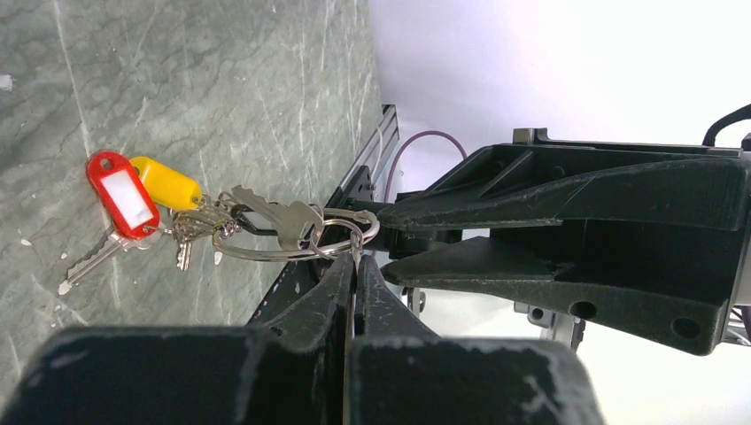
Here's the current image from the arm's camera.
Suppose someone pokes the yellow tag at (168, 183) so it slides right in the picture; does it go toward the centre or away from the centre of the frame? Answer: toward the centre
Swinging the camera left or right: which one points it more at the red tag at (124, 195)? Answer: left
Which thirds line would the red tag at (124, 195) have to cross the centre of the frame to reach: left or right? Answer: right
